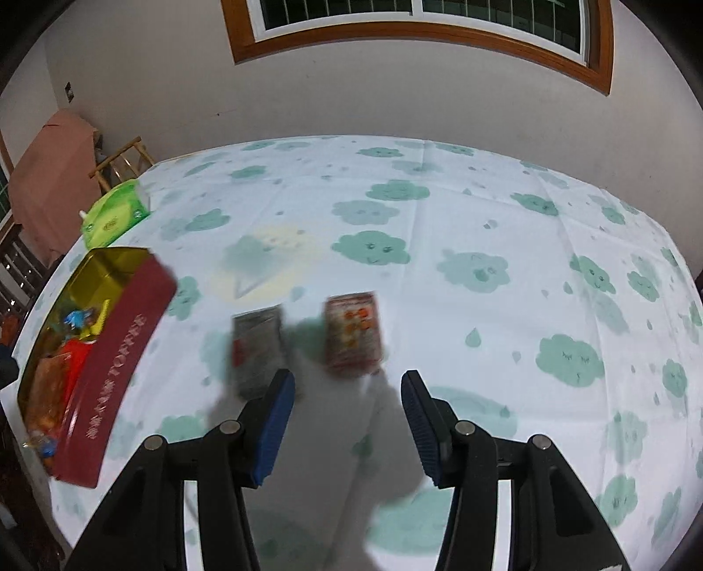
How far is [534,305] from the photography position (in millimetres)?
178

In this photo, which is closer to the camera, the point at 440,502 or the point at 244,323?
the point at 440,502

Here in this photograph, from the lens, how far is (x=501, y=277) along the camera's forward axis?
197mm

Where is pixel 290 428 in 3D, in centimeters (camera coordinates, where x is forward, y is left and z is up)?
(14.9, 3.4, -7.5)

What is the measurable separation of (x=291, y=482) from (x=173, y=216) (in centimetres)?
36.8

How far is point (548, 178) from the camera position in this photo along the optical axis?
296 millimetres

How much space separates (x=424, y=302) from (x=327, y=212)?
0.465 feet

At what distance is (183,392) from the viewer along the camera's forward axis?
16.6 cm

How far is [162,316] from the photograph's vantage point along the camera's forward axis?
0.21 m

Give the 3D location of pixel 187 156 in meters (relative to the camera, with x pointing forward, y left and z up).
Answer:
(0.494, 0.380, 0.353)

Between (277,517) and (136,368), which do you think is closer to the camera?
(277,517)

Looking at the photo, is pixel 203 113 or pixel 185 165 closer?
pixel 185 165

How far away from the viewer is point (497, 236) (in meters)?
0.23

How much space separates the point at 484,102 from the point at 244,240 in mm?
997

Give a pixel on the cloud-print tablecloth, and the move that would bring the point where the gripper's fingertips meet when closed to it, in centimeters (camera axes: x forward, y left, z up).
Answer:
(483, 219), offset (11.3, -13.9, 12.3)

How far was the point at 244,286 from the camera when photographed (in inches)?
8.61

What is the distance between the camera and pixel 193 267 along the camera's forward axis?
243 millimetres

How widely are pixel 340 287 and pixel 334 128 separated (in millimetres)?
1040
